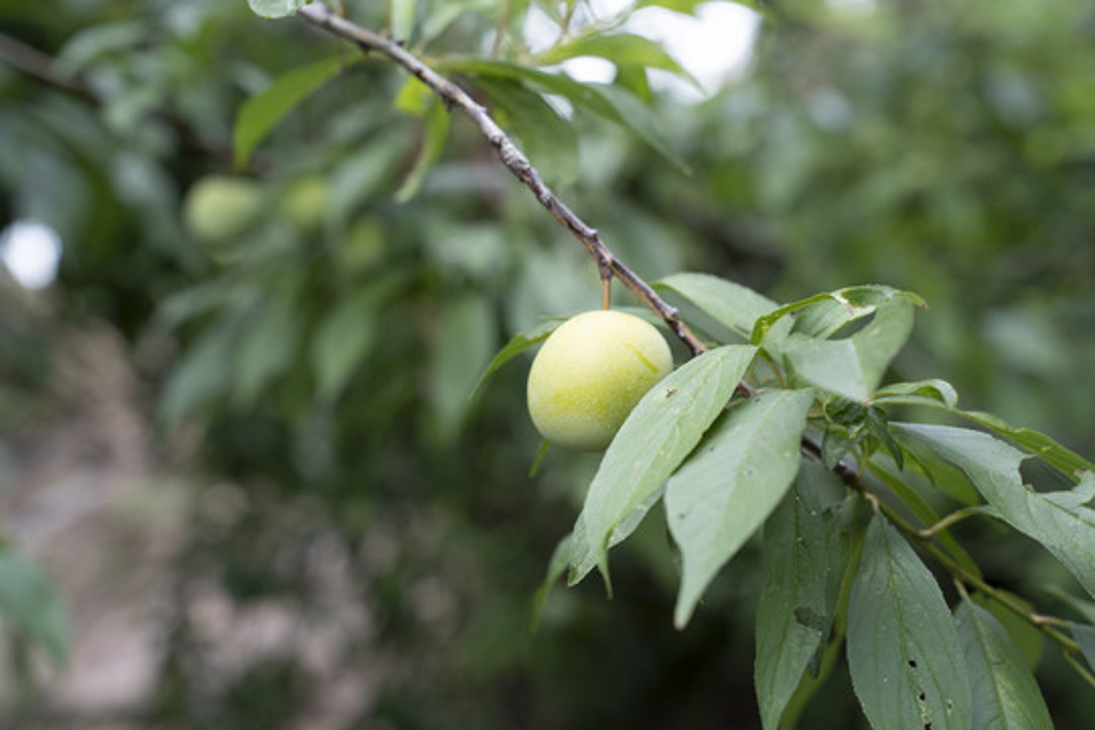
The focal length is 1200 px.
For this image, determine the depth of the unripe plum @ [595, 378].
296 mm
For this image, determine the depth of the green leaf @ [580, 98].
375 mm
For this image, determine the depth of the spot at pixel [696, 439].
256 mm
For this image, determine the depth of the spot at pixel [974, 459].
283 mm
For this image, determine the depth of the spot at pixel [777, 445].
250 mm
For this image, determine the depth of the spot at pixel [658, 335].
310 mm
